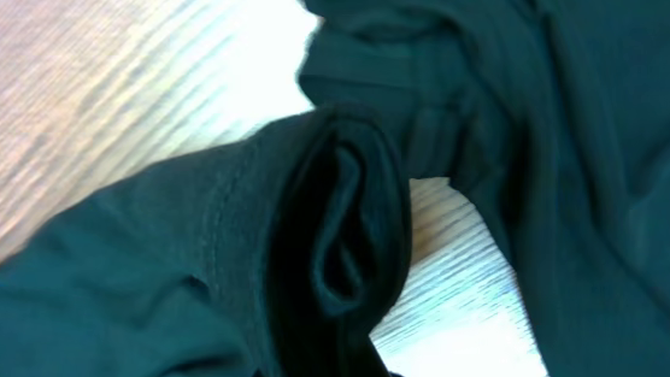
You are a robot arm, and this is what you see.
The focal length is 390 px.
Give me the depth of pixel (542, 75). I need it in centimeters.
Its depth is about 20.0 centimeters.

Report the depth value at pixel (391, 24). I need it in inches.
Its depth is about 7.8 inches.

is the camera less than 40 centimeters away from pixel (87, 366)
Yes.

